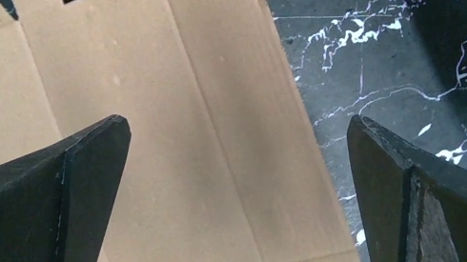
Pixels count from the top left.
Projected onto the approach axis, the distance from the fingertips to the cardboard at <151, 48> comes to 7cm.
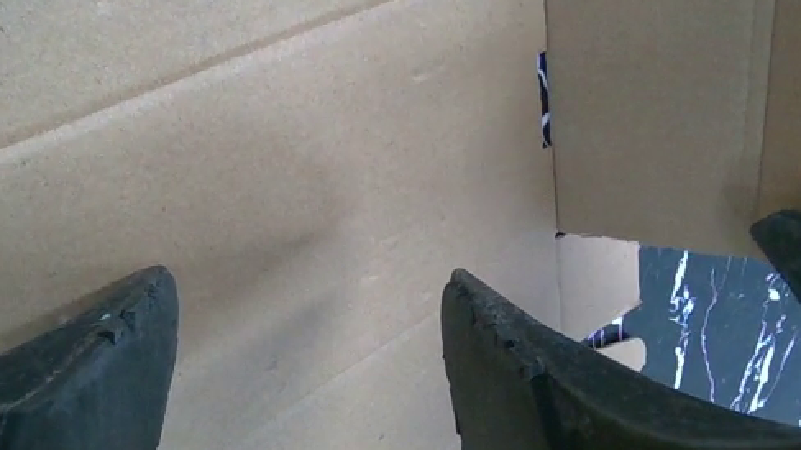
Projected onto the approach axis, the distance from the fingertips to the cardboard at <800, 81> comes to 4cm.
